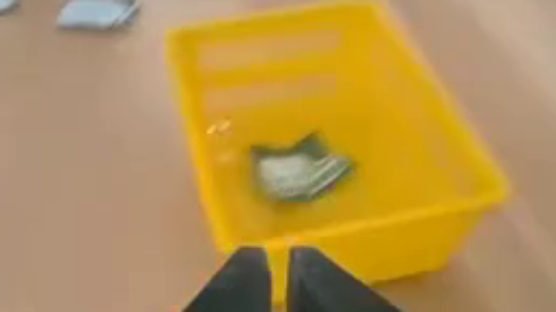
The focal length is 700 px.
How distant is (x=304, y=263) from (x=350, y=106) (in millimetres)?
292

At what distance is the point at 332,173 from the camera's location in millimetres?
342

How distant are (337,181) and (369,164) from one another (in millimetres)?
24

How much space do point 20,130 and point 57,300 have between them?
0.124 metres

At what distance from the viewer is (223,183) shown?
0.345 meters

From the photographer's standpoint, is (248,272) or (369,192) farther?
(369,192)

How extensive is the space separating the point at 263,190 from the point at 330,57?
0.089 metres

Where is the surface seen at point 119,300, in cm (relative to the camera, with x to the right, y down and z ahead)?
(-6.9, 6.3, 29.7)

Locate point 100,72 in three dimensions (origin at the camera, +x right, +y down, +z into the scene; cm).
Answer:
(-10.9, -5.1, 42.0)

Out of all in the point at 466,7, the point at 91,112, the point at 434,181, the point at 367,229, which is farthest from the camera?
the point at 466,7

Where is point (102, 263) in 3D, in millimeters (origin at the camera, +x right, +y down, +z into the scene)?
(-80, 49, 311)

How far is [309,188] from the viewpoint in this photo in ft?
1.093

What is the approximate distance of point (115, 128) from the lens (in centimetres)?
38.2

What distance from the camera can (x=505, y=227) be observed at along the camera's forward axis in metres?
0.330

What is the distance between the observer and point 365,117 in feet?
1.235

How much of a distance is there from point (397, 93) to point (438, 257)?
8.9 centimetres

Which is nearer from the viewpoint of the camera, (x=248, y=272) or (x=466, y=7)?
(x=248, y=272)

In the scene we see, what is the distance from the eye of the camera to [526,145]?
37.2 cm

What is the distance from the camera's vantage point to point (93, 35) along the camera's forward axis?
1.479 ft

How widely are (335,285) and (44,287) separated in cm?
24.3

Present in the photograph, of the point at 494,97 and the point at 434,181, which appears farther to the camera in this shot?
the point at 494,97

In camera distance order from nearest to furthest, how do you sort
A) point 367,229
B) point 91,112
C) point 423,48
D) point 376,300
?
1. point 376,300
2. point 367,229
3. point 91,112
4. point 423,48

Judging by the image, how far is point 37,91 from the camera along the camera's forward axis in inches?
16.03
